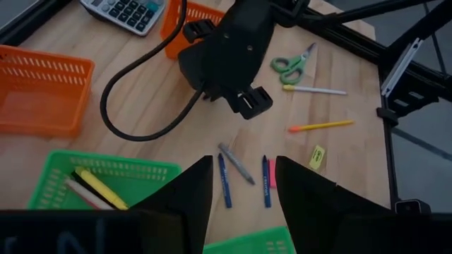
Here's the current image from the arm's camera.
Measured left/right from the fingertips, the yellow stick located at [299, 128] sits 13.1 cm to the right.
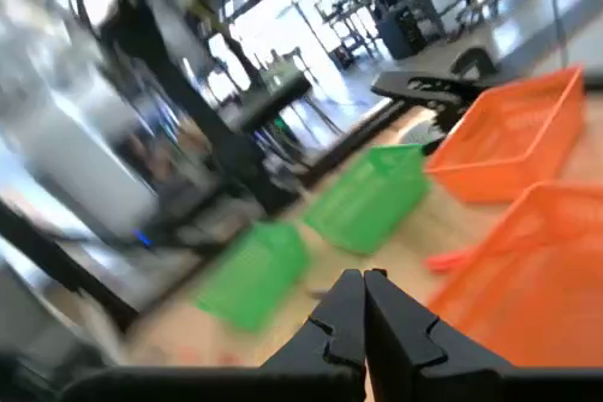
Measured left/right from the fingertips, the green bin located at [392, 192] sits 6.1 cm to the right.
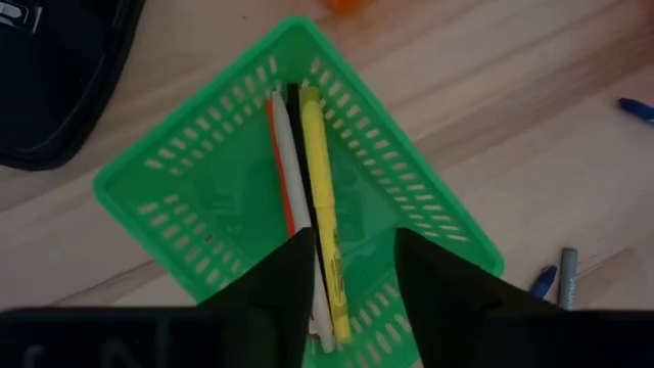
Measured left/right from the fingertips, the grey crayon sits 15.5 cm to the right.
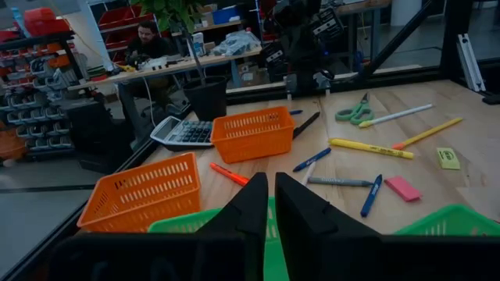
Measured left/right from the fingertips, the pale white stick located at [313, 165] sits 9.2 cm to the right.
